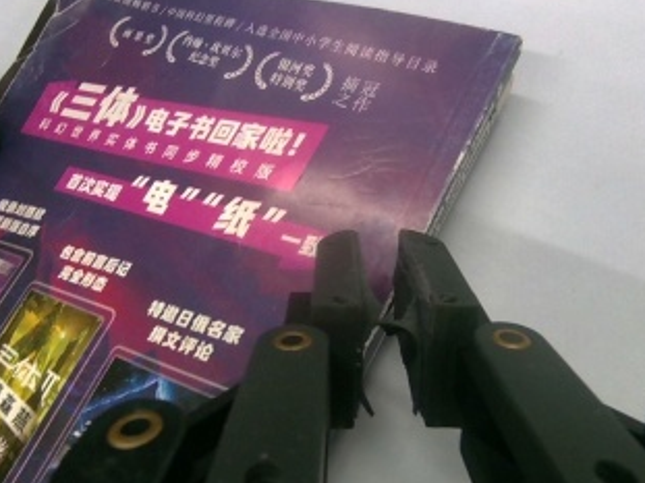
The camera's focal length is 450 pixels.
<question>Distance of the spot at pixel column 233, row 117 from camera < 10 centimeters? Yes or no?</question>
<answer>no</answer>
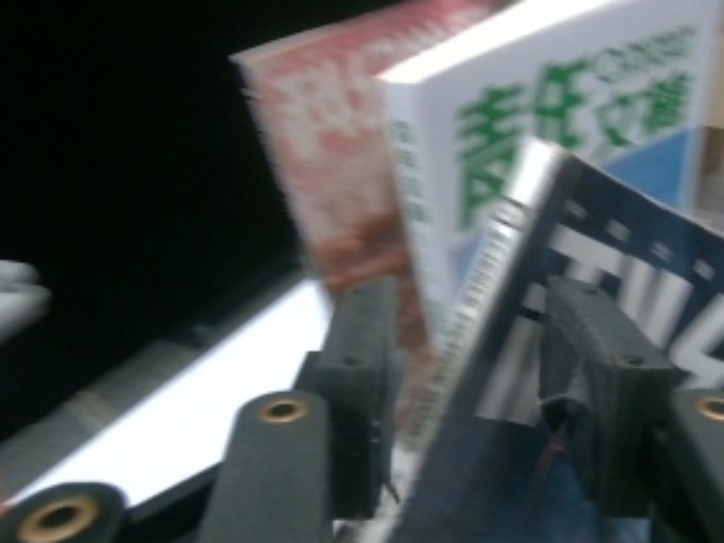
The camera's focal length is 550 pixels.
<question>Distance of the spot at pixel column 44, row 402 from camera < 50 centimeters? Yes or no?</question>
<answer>no</answer>
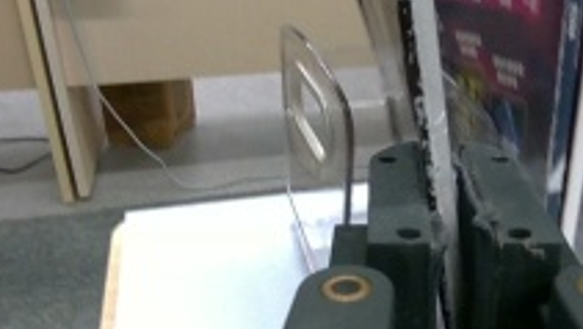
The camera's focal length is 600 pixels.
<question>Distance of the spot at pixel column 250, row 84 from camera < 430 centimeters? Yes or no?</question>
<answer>yes</answer>
